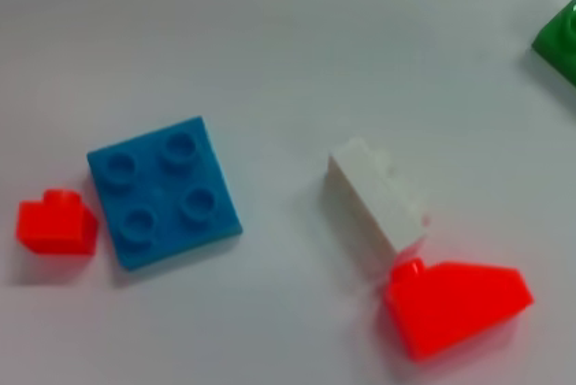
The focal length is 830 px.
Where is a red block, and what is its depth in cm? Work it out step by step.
Location: (442, 304)
Edges: (393, 321), (507, 267)
Size in pixels = sqrt((507 - 393)^2 + (321 - 267)^2) = 126 px
Actual size ≈ 3.1 cm
Depth = focal length * actual size / size in pixels = 830 * 3.1 / 126 = 20.4 cm
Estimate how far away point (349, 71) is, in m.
0.232
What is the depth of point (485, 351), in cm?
21.4
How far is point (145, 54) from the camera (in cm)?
23.1
